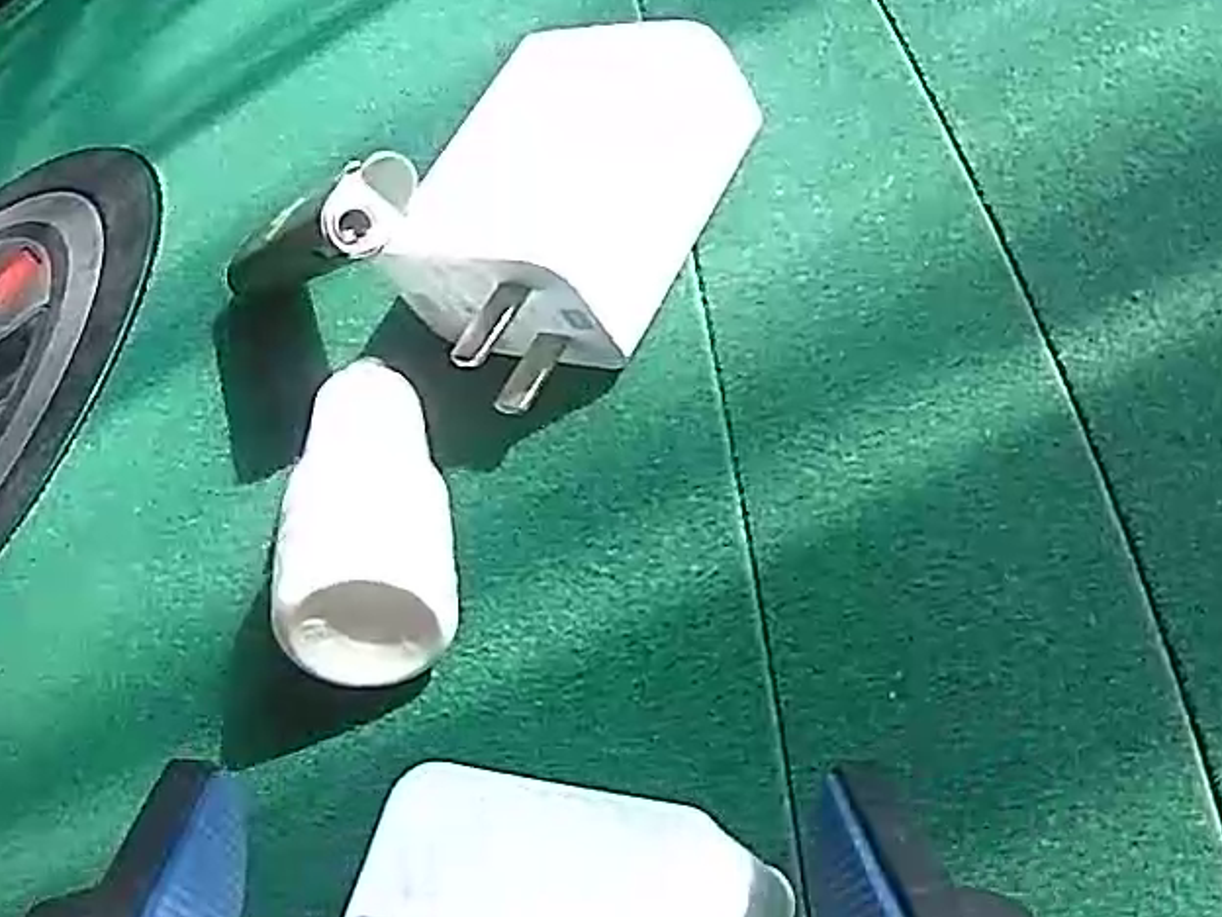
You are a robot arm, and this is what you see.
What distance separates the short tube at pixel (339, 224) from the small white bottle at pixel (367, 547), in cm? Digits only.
6.3

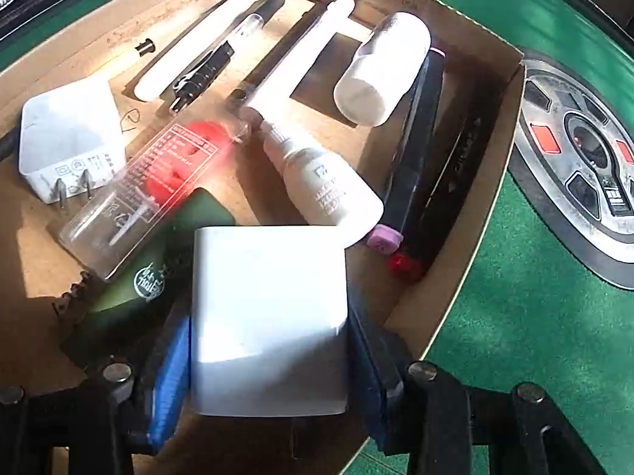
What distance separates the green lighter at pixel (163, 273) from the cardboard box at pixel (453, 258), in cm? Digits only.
10.2

